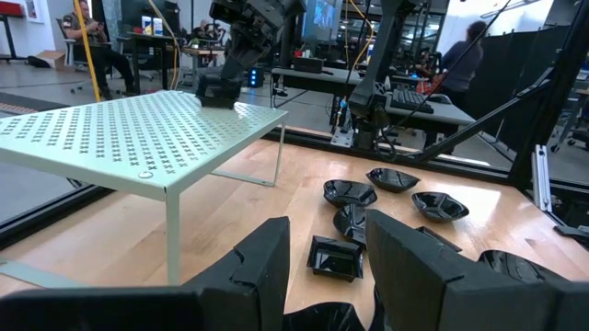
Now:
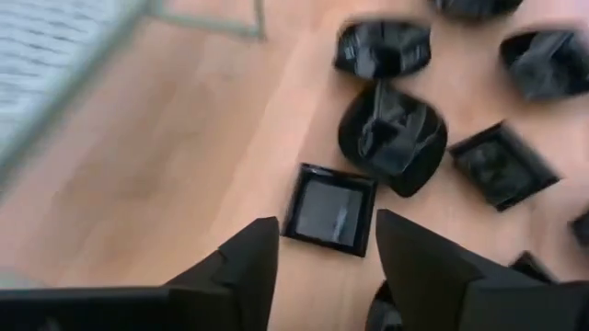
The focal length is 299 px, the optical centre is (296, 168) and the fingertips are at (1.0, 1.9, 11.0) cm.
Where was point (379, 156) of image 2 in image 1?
[356, 235]
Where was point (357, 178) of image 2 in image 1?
[348, 245]
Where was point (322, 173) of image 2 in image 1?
[326, 243]
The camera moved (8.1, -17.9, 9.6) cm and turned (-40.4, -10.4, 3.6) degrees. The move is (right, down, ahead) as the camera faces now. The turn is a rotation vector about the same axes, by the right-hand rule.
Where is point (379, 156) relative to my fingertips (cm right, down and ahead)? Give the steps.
Match in image 1: (356, 235)
Lens distortion: small
Corrected for the turn = (356, 235) rotated by (40.4, 10.4, -3.6) degrees = (425, 0)
Parallax in y = 0 - 156 = -156 px
Pixels from centre = 0 - 168 = -168 px
Depth = (focal length · move down - pixels from centre · move ahead) / parallax = (299 · (-17.9) - (-168) · 9.6) / (-156) = (-5352.1 - (-1612.8)) / (-156) = -3739.3 / (-156) = 24.0 cm
Right of the camera = (x - centre x) · depth / focal length = (379 - 296) · 24.0 / 299 = 6.7 cm
Down from the camera = (y - centre y) · depth / focal length = (156 - 168) · 24.0 / 299 = -1.0 cm
From the fingertips = (right, down, depth) - fingertips = (6.7, -1.0, 24.0) - (1.0, 1.9, 11.0) = (5.7, -2.9, 13.0) cm
Would the fingertips close on that exact spot? no
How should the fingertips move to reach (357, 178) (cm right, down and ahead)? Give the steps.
Match in image 1: (348, 245)
Lens distortion: small
Corrected for the turn = (348, 245) rotated by (40.4, 10.4, -3.6) degrees = (414, 14)
Parallax in y = 14 - 178 = -164 px
Pixels from centre = 14 - 168 = -154 px
Depth = (focal length · move down - pixels from centre · move ahead) / parallax = (299 · (-17.9) - (-154) · 9.6) / (-164) = (-5352.1 - (-1478.4)) / (-164) = -3873.7 / (-164) = 23.6 cm
Right of the camera = (x - centre x) · depth / focal length = (357 - 296) · 23.6 / 299 = 4.8 cm
Down from the camera = (y - centre y) · depth / focal length = (178 - 168) · 23.6 / 299 = 0.8 cm
From the fingertips = (right, down, depth) - fingertips = (4.8, 0.8, 23.6) - (1.0, 1.9, 11.0) = (3.8, -1.1, 12.6) cm
Would the fingertips close on that exact spot? no
